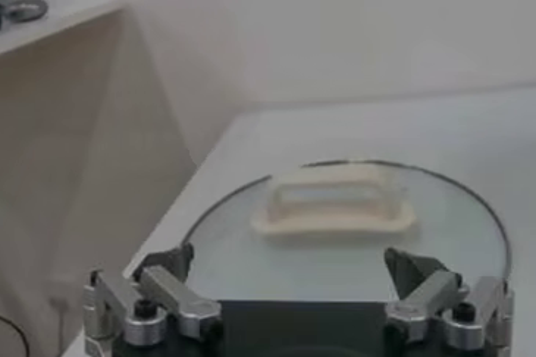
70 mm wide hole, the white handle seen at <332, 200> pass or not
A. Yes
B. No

A

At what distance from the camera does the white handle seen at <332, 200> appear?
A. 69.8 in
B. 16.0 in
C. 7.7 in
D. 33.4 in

B

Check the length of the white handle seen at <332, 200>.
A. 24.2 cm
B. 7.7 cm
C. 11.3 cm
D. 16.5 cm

C

